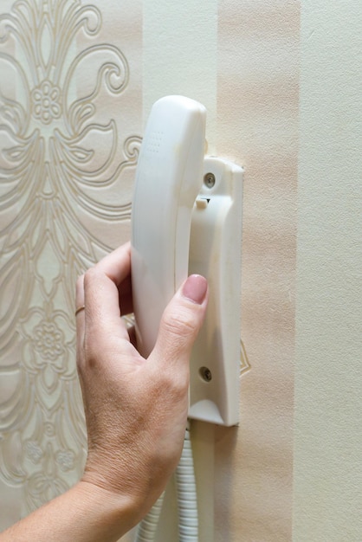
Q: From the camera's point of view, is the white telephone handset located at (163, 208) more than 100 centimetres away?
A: No.
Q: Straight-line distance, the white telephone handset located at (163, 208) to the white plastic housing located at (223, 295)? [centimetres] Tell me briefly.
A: Around 9.2 centimetres, point to point.
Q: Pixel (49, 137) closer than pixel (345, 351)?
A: No.
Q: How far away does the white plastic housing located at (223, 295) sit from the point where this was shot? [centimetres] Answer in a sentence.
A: It's about 77.8 centimetres away.
